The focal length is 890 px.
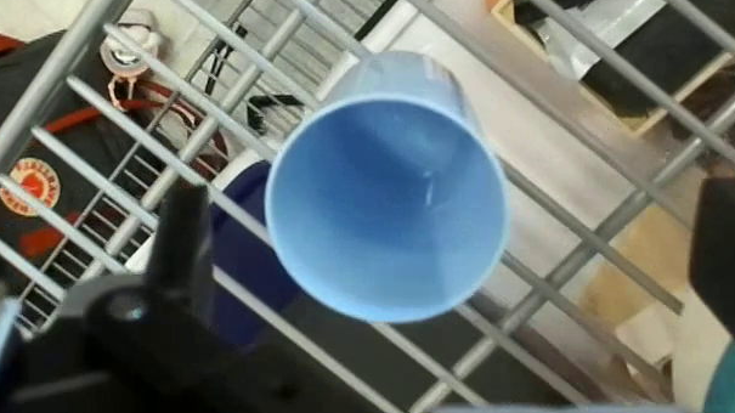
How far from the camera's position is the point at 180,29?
3.179 feet

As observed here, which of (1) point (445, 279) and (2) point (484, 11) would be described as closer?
(1) point (445, 279)

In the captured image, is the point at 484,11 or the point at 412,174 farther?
the point at 484,11

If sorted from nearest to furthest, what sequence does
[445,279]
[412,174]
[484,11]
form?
[445,279], [412,174], [484,11]

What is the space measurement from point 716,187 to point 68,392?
113 millimetres

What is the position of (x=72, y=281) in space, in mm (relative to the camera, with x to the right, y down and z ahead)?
(-336, 85, 1002)

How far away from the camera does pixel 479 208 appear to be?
0.647 ft

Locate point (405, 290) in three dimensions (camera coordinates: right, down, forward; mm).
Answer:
(8, 18, 192)

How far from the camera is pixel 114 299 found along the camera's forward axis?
111 millimetres

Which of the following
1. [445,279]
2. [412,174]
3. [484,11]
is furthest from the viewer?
[484,11]

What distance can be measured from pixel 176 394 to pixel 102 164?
0.913 m

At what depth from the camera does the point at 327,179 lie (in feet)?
0.679

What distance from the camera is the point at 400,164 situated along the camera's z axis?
0.729 feet

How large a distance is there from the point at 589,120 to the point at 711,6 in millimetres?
103

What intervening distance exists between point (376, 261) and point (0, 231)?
0.881 meters

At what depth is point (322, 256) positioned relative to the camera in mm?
195

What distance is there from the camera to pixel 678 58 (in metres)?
0.572

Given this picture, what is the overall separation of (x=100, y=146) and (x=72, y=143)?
0.101 ft

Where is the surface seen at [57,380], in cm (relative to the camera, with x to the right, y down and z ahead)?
(-3.9, 2.2, 11.1)

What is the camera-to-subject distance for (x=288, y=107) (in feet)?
3.227

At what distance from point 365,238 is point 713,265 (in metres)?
0.074

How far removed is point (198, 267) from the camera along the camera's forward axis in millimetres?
130
